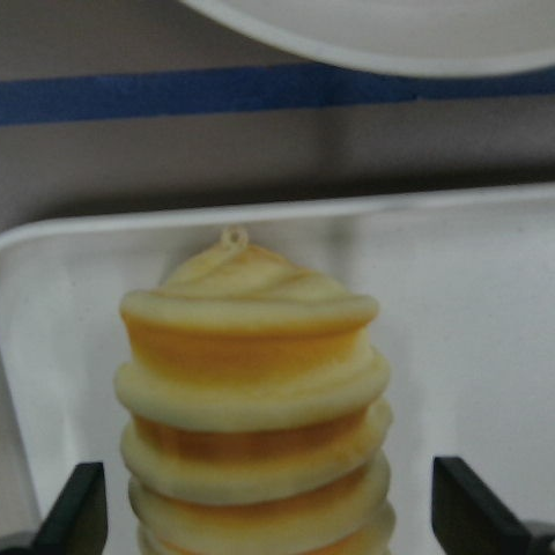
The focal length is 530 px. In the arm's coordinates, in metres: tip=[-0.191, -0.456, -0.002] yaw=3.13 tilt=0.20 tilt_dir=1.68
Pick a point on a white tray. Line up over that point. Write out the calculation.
White tray: at (479, 274)
Spot straight below the gripper: (265, 470)
Gap right in the picture ≈ 0.056 m
Gap up in the picture ≈ 0.062 m
Picture right, in the arm's axes = (cos(yaw), sin(yaw)) = (cos(3.13), sin(3.13)) = (-1.000, 0.012)
Picture up, in the arm's axes = (-sin(yaw), cos(yaw)) = (-0.012, -1.000)
Move = gap right * picture right + gap up * picture up = 0.056 * (-1.000, 0.012) + 0.062 * (-0.012, -1.000) = (-0.057, -0.061) m
Goal = tip + move = (-0.191, -0.456) + (-0.057, -0.061) = (-0.248, -0.517) m
Distance to move = sqrt((-0.057)^2 + (-0.061)^2) = 0.083 m
Lined up to begin with (within 0.02 m)? 0.083 >= 0.02, so no
